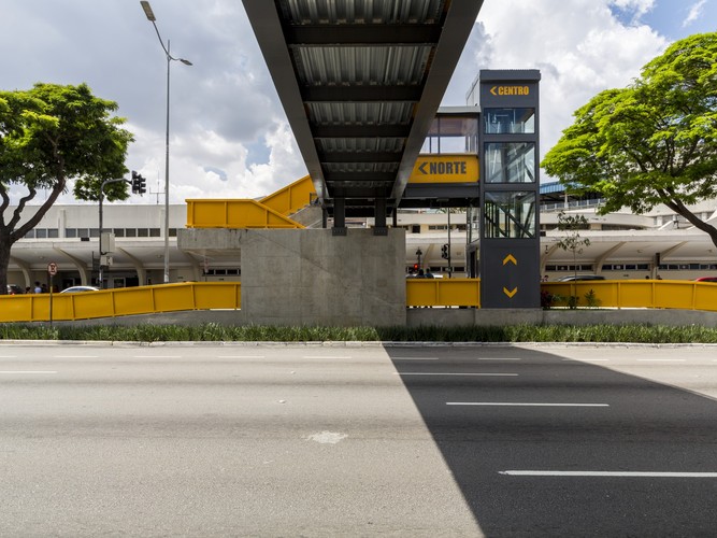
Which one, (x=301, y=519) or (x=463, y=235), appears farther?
(x=463, y=235)

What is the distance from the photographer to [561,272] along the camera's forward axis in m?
48.4

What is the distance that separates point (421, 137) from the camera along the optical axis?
34.2ft

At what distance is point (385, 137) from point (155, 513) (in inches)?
362

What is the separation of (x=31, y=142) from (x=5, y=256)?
5.97m

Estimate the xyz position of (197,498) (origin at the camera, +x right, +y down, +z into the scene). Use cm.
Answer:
(-146, 207, 409)

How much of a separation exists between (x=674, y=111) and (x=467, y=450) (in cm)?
2041

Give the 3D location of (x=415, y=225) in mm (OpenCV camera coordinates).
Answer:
(7142, -5473, 57306)

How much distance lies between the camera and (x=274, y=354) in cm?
1292

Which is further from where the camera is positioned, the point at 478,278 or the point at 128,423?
the point at 478,278

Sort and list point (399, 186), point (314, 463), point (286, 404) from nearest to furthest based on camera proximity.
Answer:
point (314, 463)
point (286, 404)
point (399, 186)

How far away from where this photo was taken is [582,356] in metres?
12.7

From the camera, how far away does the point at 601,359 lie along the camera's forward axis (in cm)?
1220

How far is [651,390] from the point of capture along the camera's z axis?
8.54 metres

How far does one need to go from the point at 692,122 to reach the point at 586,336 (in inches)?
414

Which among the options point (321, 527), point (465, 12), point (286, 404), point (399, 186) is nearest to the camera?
point (321, 527)

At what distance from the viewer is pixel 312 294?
16975 millimetres

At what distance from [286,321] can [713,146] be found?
1893 cm

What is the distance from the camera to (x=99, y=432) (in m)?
5.90

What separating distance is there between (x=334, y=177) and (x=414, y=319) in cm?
633

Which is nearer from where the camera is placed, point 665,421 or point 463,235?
point 665,421

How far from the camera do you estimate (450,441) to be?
18.5 ft

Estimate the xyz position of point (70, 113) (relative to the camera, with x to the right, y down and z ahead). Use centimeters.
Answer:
(-1330, -717, 2079)
